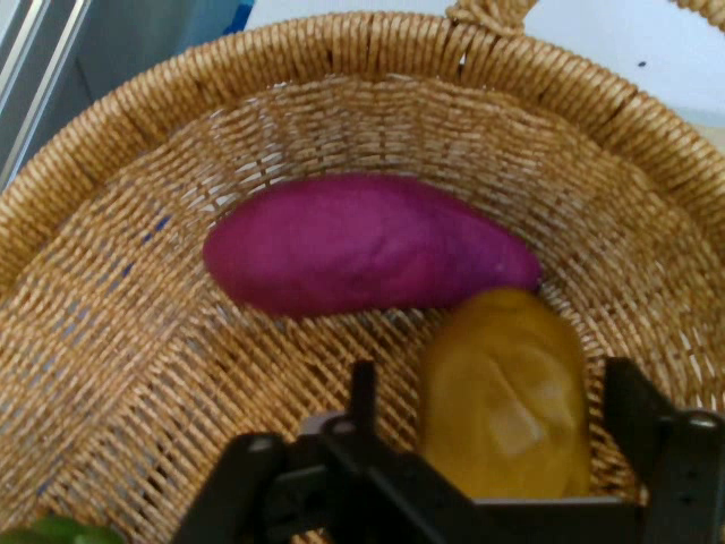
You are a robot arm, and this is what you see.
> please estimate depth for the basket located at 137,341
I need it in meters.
Approximately 0.265 meters.
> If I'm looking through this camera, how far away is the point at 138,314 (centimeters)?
Approximately 26.2 centimeters.
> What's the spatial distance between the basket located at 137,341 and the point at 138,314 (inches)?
Approximately 0.4 inches.
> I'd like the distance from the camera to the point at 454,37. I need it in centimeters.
Approximately 21.1 centimeters.
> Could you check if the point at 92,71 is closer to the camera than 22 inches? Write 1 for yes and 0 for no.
1
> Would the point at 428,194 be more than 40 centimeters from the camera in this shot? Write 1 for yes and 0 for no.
0
